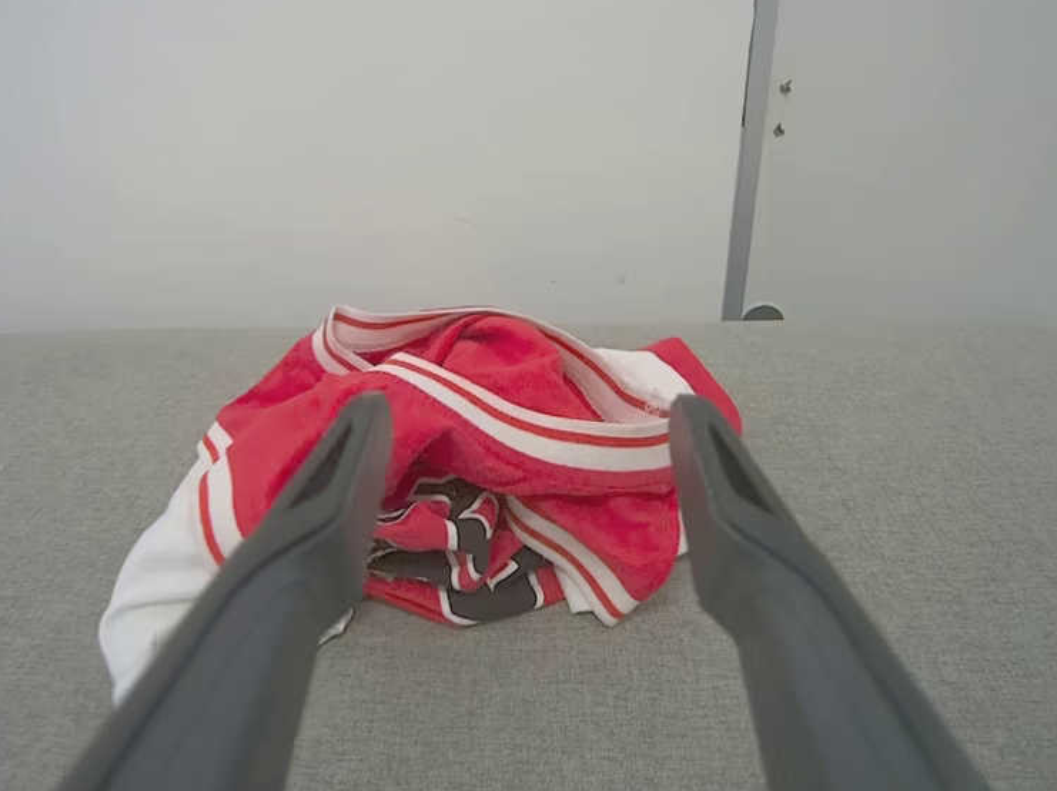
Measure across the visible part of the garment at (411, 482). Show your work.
True size: about 12.2 cm
Opposite edges: (386, 315), (432, 619)
Apparent size = sqrt((432 - 386)^2 + (619 - 315)^2) = 307 px
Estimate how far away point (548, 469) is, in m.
0.233
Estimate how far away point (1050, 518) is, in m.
0.292
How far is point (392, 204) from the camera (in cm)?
64.1
